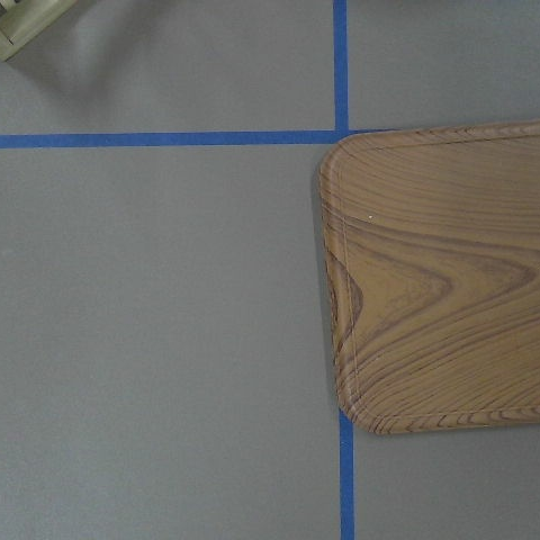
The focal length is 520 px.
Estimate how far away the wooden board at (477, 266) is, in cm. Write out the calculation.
True size ≈ 21.1 cm
Endpoints: (467, 127), (490, 424)
Size in pixels = √((490 − 467)² + (424 − 127)²) = 298 px
Depth = focal length × true size ÷ size in pixels = 520 × 21.1 ÷ 298 = 36.8 cm
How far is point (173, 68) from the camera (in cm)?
39.3
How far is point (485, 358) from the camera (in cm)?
36.8
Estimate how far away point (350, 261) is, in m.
0.373
